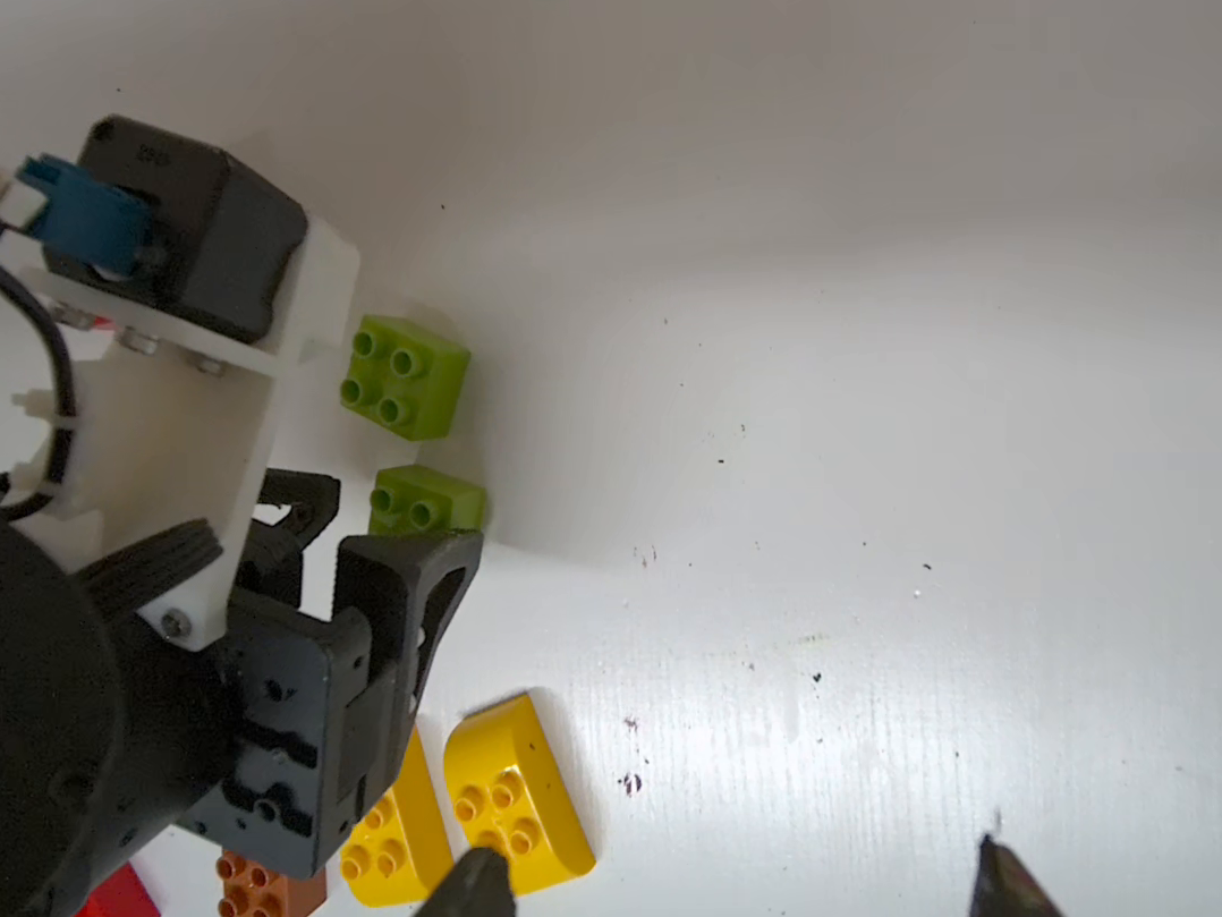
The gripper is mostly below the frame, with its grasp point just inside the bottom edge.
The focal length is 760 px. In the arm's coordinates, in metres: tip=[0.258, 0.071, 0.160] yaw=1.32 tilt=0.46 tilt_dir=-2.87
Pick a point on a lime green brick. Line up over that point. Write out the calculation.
Lime green brick: at (408, 363)
Spot straight below the gripper: (842, 606)
Error right in the picture ~ -0.145 m
Error up in the picture ~ 0.073 m
Picture right, in the arm's axes = (cos(yaw), sin(yaw)) = (cos(1.32), sin(1.32)) = (0.248, 0.969)
Picture up, in the arm's axes = (-sin(yaw), cos(yaw)) = (-0.969, 0.248)
Move = error right * picture right + error up * picture up = -0.145 * (0.248, 0.969) + 0.073 * (-0.969, 0.248) = (-0.107, -0.122) m
Goal = tip + move = (0.258, 0.071) + (-0.107, -0.122) = (0.151, -0.051) m
Length of the move = sqrt((-0.107)**2 + (-0.122)**2) = 0.162 m
Already lined up (within 0.02 m)? 0.162 >= 0.02, so no
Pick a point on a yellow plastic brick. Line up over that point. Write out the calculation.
Yellow plastic brick: at (514, 807)
Spot straight below the gripper: (842, 606)
Error right in the picture ~ -0.111 m
Error up in the picture ~ -0.070 m
Picture right, in the arm's axes = (cos(yaw), sin(yaw)) = (cos(1.32), sin(1.32)) = (0.248, 0.969)
Picture up, in the arm's axes = (-sin(yaw), cos(yaw)) = (-0.969, 0.248)
Move = error right * picture right + error up * picture up = -0.111 * (0.248, 0.969) + (-0.070) * (-0.969, 0.248) = (0.040, -0.125) m
Goal = tip + move = (0.258, 0.071) + (0.040, -0.125) = (0.298, -0.054) m
Length of the move = sqrt(0.040**2 + (-0.125)**2) = 0.131 m
Already lined up (within 0.02 m)? 0.131 >= 0.02, so no
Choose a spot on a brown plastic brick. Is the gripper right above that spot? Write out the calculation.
Brown plastic brick: at (272, 901)
Spot straight below the gripper: (842, 606)
Error right in the picture ~ -0.219 m
Error up in the picture ~ -0.120 m
Picture right, in the arm's axes = (cos(yaw), sin(yaw)) = (cos(1.32), sin(1.32)) = (0.248, 0.969)
Picture up, in the arm's axes = (-sin(yaw), cos(yaw)) = (-0.969, 0.248)
Move = error right * picture right + error up * picture up = -0.219 * (0.248, 0.969) + (-0.120) * (-0.969, 0.248) = (0.062, -0.242) m
Goal = tip + move = (0.258, 0.071) + (0.062, -0.242) = (0.320, -0.171) m
Length of the move = sqrt(0.062**2 + (-0.242)**2) = 0.250 m
Lined up (within 0.02 m)? 0.250 >= 0.02, so no
